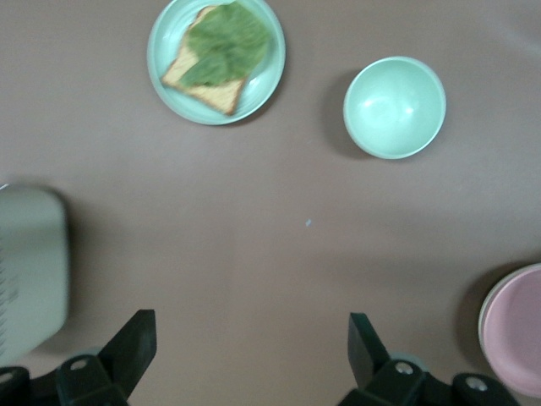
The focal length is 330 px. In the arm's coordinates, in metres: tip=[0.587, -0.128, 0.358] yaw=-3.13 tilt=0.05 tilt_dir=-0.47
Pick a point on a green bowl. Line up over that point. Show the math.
Green bowl: at (395, 103)
Spot straight below the gripper: (278, 231)
Gap right in the image ~ 0.178 m
Gap up in the image ~ 0.191 m
Image right, in the arm's axes = (cos(yaw), sin(yaw)) = (cos(-3.13), sin(-3.13)) = (-1.000, -0.012)
Image up, in the arm's axes = (-sin(yaw), cos(yaw)) = (0.012, -1.000)
Move = gap right * image right + gap up * image up = 0.178 * (-1.000, -0.012) + 0.191 * (0.012, -1.000) = (-0.176, -0.193) m
New position = tip + move = (0.587, -0.128) + (-0.176, -0.193) = (0.411, -0.321) m
Distance to move = sqrt((-0.176)**2 + (-0.193)**2) = 0.261 m
Lined up to begin with (within 0.02 m)? 0.261 >= 0.02, so no
